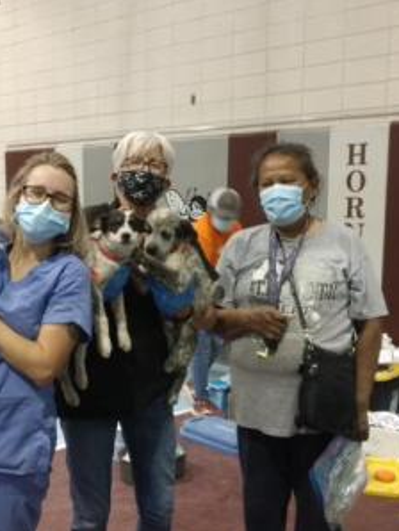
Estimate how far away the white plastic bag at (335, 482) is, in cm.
196.9
